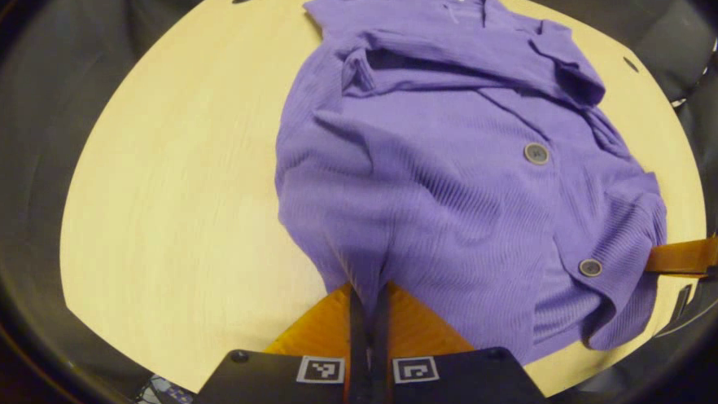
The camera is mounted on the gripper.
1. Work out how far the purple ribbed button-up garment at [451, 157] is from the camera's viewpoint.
Approx. 17.8 cm.
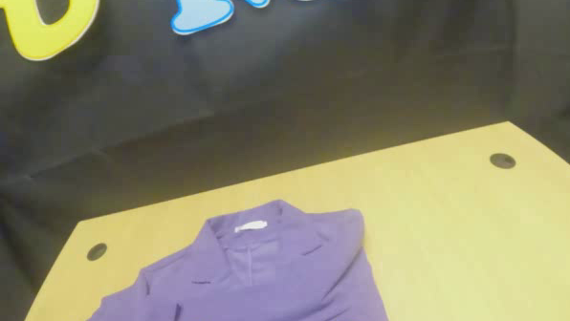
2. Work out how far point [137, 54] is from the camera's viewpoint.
Approx. 51.4 cm.
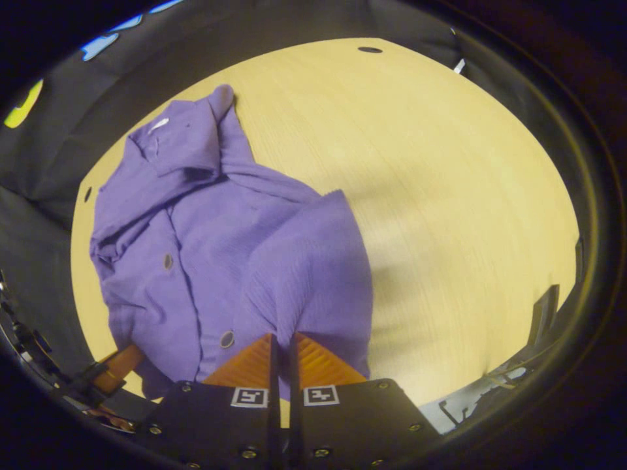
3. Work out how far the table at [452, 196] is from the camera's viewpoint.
Approx. 16.4 cm.
